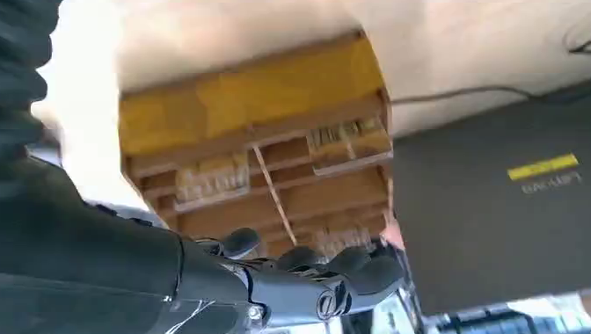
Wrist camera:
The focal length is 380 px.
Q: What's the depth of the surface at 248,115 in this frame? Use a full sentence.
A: The distance from the camera to the surface at 248,115 is 11.4 inches.
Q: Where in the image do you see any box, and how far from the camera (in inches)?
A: 255,113, 11.4 inches
